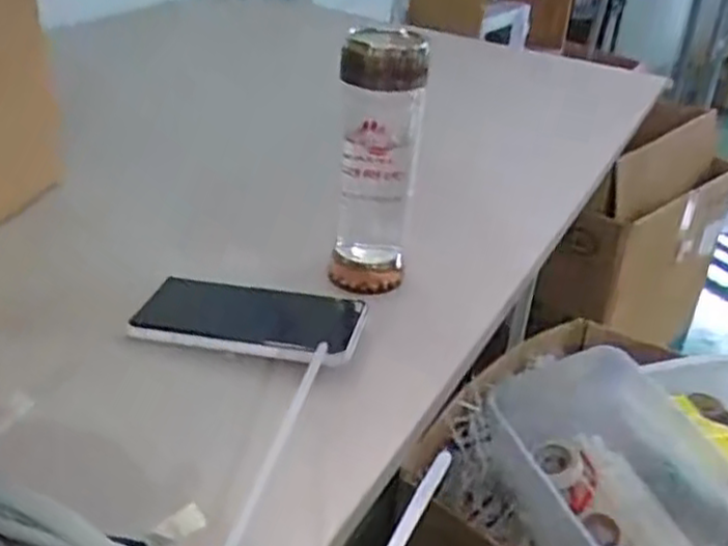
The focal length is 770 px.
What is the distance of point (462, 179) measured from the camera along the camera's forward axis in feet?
5.42

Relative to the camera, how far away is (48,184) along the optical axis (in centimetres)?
66.7

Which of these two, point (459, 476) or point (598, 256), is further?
point (598, 256)

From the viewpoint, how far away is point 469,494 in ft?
3.05

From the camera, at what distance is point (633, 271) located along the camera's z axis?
1.66m

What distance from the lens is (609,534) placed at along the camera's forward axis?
0.83 m

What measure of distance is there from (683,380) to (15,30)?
866 millimetres

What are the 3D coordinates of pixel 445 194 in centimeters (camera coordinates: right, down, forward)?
(18.0, -17.3, 170.1)

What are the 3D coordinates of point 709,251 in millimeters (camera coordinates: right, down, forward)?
(815, -50, 1810)

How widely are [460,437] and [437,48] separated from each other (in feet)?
2.03

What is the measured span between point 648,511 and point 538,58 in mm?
720

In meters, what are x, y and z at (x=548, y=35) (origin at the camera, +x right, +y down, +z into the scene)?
(0.661, -0.851, 2.757)

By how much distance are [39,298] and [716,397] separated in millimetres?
826

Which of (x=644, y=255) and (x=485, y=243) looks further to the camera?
(x=485, y=243)

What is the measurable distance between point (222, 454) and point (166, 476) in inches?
1.51

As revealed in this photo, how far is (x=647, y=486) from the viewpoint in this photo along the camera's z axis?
2.938ft

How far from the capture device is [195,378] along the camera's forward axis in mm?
511

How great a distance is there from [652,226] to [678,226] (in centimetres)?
11.8

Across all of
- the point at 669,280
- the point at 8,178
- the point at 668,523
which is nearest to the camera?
the point at 8,178

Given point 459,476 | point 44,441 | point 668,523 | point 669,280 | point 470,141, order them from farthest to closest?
point 669,280 → point 470,141 → point 459,476 → point 668,523 → point 44,441

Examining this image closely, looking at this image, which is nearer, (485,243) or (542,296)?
(542,296)

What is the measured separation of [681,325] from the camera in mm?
1911

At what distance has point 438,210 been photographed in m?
1.75
